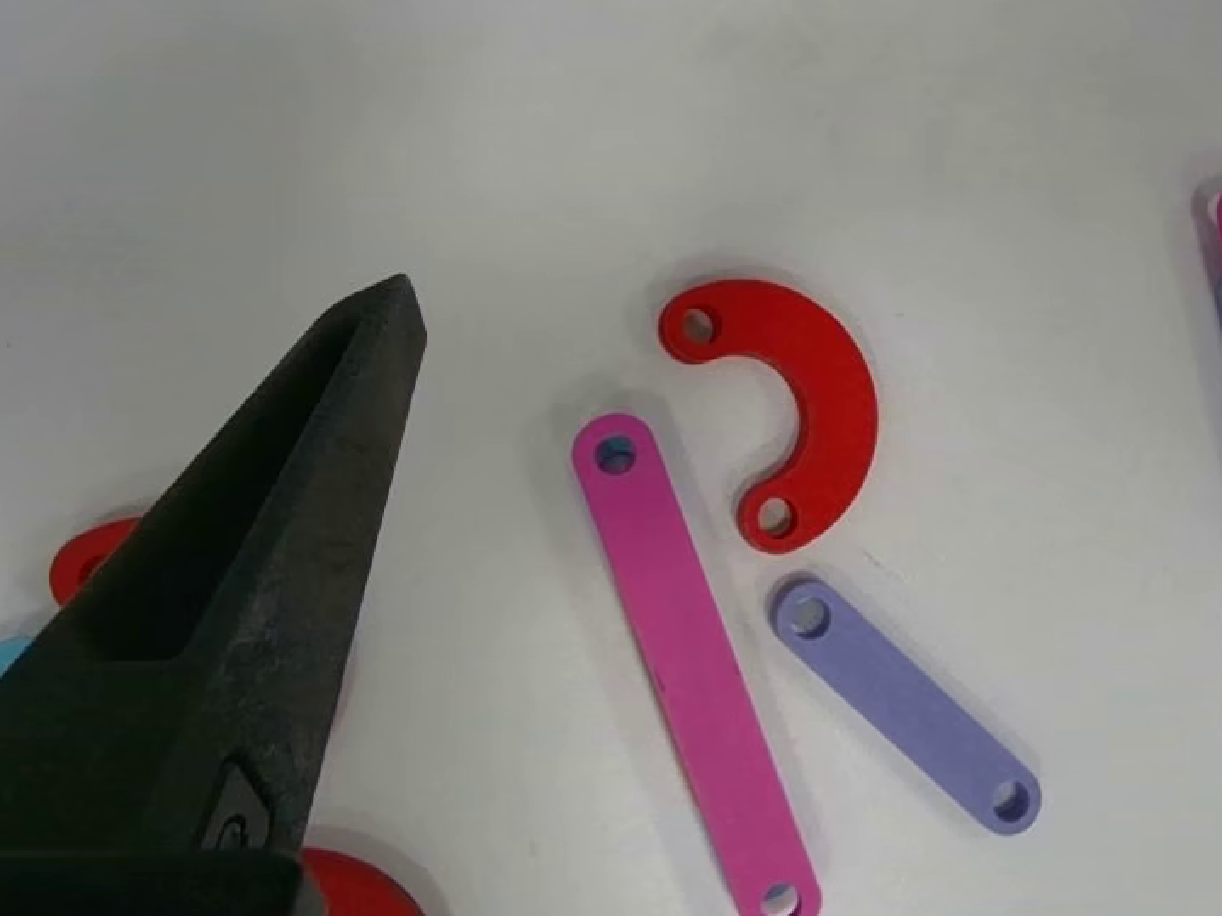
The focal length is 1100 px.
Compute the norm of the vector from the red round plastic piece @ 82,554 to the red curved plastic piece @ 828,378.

My estimate is 169 mm.

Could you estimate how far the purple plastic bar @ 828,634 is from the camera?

267 mm.

